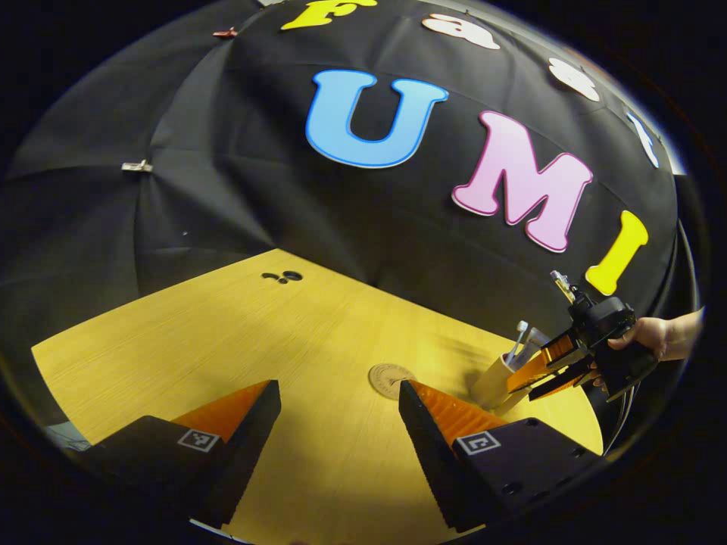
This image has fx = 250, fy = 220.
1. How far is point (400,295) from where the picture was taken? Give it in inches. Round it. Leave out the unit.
27
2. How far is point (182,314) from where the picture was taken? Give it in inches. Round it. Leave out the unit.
12
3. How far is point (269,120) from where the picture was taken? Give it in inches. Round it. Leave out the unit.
20
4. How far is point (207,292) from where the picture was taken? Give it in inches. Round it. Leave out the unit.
16
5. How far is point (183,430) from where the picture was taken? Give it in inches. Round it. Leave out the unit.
2
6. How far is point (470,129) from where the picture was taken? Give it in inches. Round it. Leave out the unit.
17
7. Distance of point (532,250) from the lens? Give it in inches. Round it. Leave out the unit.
21
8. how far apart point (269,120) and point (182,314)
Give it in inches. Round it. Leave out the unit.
23
